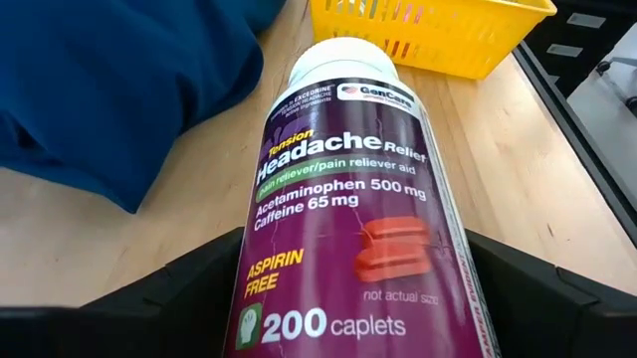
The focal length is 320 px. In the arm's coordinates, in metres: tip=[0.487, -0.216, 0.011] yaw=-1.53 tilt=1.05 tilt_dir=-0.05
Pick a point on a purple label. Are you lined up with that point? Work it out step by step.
Purple label: pixel (342, 208)
Where the gripper would land, going straight down: (351, 238)
Error right in the image ≈ -0.012 m
Error up in the image ≈ -0.017 m (measured in the arm's xy plane; from this camera angle, the point appears above the landing spot)
Image right, in the arm's axes = (cos(yaw), sin(yaw)) = (cos(-1.53), sin(-1.53)) = (0.041, -0.999)
Image up, in the arm's axes = (-sin(yaw), cos(yaw)) = (0.999, 0.041)
Move = error right * image right + error up * image up = -0.012 * (0.041, -0.999) + (-0.017) * (0.999, 0.041) = (-0.017, 0.011) m
Target = tip + move = (0.487, -0.216) + (-0.017, 0.011) = (0.470, -0.205) m
Distance to move = sqrt((-0.017)^2 + 0.011^2) = 0.02025 m
Lined up (within 0.02 m)? 0.02025 >= 0.02, so no
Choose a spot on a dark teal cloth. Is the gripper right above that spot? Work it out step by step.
Dark teal cloth: pixel (109, 89)
Where the gripper would land, going straight down: (351, 238)
Error right in the image ≈ -0.087 m
Error up in the image ≈ 0.041 m
Image right, in the arm's axes = (cos(yaw), sin(yaw)) = (cos(-1.53), sin(-1.53)) = (0.041, -0.999)
Image up, in the arm's axes = (-sin(yaw), cos(yaw)) = (0.999, 0.041)
Move = error right * image right + error up * image up = -0.087 * (0.041, -0.999) + 0.041 * (0.999, 0.041) = (0.037, 0.089) m
Target = tip + move = (0.487, -0.216) + (0.037, 0.089) = (0.524, -0.127) m
Distance to move = sqrt(0.037^2 + 0.089^2) = 0.096 m
Lined up (within 0.02 m)? 0.096 >= 0.02, so no
